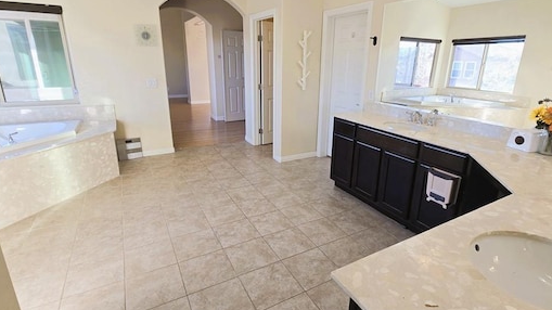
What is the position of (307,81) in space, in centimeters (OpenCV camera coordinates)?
(47, -106, 417)

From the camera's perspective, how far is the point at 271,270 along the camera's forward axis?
84.1 inches

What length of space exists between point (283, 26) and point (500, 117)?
269cm

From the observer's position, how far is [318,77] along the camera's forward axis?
421cm

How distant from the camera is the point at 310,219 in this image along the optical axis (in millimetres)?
2790

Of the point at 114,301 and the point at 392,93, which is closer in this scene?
the point at 114,301

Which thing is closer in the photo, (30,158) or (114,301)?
(114,301)

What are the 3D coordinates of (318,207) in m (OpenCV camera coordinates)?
(0.45, 0.54, 3.01)

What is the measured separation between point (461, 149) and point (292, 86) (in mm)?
2512

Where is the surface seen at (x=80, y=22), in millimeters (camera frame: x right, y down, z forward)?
(-2466, -1690, 3797)

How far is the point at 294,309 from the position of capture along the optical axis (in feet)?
5.91

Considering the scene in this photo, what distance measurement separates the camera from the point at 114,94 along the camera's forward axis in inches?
164

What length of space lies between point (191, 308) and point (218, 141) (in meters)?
3.71

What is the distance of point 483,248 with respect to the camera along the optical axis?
1.04 metres

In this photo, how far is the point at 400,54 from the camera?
303 centimetres

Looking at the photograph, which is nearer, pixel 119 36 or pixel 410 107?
pixel 410 107

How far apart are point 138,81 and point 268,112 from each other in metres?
2.00

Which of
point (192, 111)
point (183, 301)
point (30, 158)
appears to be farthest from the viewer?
point (192, 111)

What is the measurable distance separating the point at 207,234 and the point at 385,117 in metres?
2.17

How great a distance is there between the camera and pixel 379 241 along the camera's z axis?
244 cm

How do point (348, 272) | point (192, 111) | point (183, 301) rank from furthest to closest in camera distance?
point (192, 111)
point (183, 301)
point (348, 272)

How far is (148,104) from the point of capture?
440cm

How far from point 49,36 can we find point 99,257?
316cm
